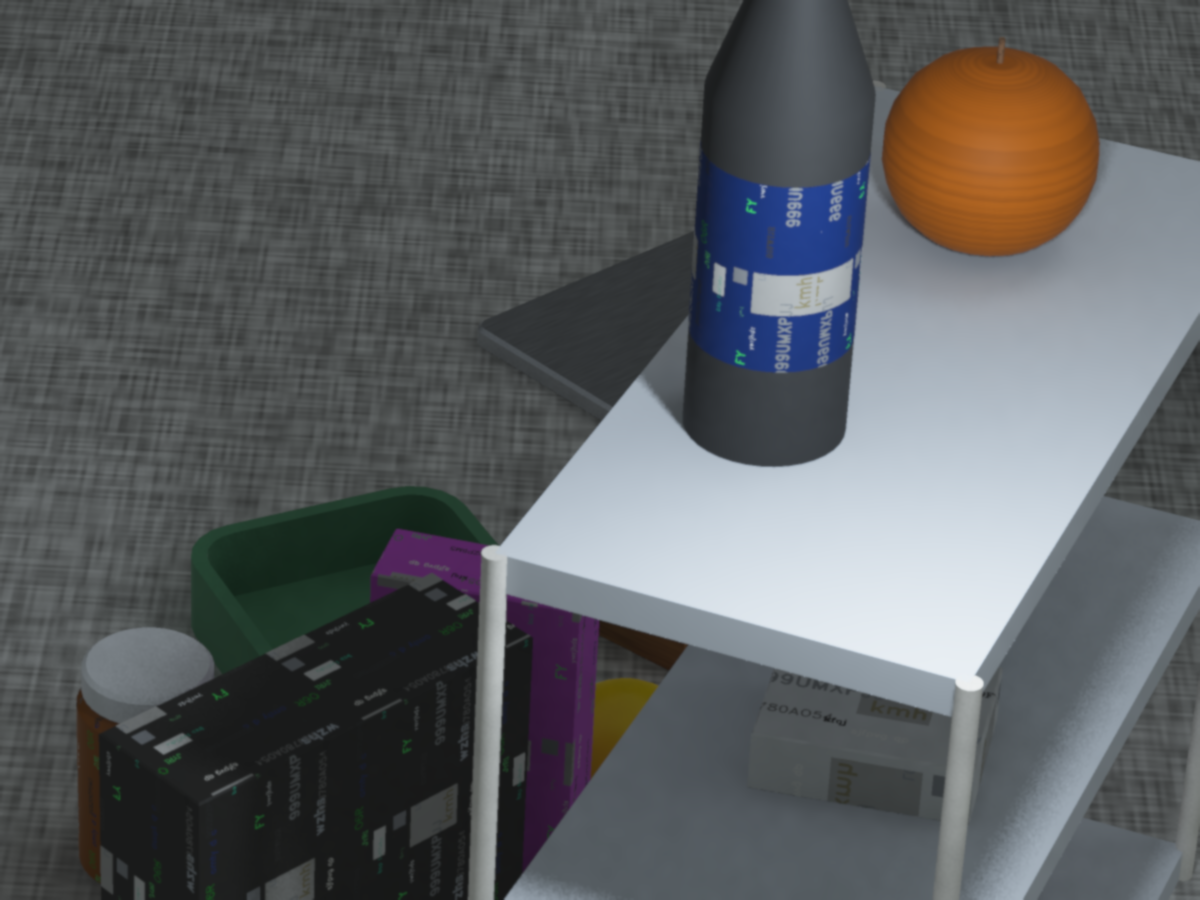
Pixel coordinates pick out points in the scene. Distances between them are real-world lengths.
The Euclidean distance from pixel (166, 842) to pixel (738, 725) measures 23 cm.
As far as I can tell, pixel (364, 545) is 220 cm from the camera.
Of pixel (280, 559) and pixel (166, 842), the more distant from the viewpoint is pixel (280, 559).
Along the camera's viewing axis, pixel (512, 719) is 182 cm out.
